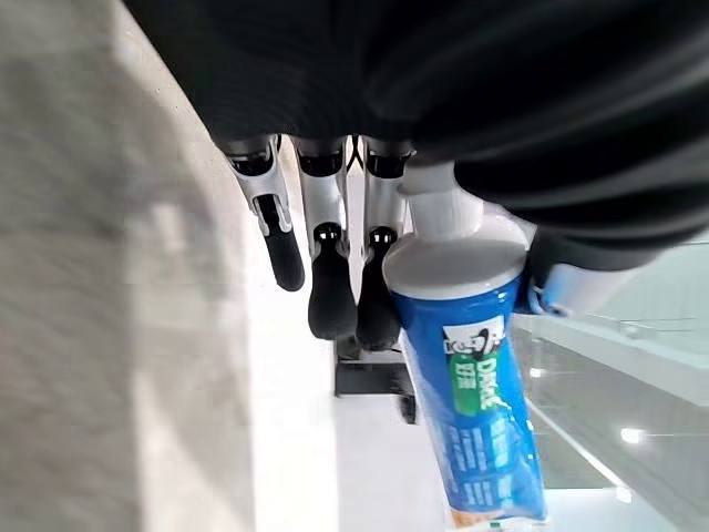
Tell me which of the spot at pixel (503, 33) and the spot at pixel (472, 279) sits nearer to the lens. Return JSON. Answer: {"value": "spot at pixel (503, 33)"}
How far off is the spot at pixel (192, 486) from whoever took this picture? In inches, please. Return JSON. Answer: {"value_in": 6.2}
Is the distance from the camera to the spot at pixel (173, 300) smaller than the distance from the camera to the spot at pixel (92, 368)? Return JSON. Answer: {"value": false}
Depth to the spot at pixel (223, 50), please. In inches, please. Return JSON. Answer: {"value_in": 2.4}
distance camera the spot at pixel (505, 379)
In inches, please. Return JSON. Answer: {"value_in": 5.2}
